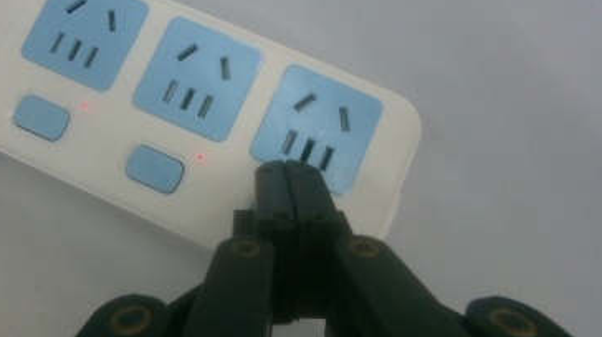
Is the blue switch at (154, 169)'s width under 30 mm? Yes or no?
yes
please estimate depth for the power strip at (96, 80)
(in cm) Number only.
11.9
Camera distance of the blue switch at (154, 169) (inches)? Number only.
4.6
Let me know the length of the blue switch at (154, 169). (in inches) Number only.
0.7
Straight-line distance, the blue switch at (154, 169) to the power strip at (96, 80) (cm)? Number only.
3.6
